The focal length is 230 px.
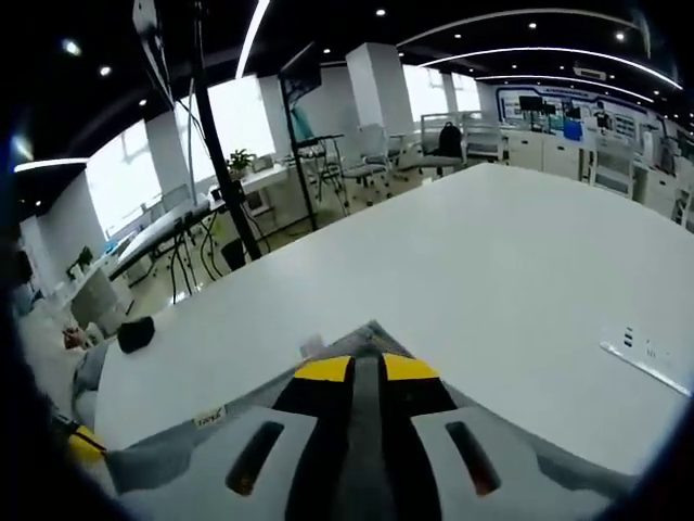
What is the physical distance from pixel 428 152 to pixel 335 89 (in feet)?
10.375

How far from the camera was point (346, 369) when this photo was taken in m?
0.092

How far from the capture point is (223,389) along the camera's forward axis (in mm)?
161

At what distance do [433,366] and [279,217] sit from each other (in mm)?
2741

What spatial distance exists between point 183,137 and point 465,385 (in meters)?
4.861

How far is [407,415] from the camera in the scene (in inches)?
2.31

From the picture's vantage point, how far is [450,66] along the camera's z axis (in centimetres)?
417.6

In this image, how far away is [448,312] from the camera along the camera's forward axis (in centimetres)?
19.9

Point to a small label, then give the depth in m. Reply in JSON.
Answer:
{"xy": [210, 417], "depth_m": 0.131}

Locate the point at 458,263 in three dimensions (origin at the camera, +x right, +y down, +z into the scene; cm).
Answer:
(12.0, 1.3, 25.7)

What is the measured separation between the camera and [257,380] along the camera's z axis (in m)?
0.169

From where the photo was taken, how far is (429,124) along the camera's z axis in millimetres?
2333

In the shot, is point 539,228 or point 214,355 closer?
point 214,355

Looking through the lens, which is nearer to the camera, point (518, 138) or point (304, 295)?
point (304, 295)

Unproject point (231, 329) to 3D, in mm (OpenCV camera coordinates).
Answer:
(-151, 92, 233)

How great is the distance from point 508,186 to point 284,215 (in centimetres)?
255.2

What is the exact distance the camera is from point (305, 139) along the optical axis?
55.76 inches
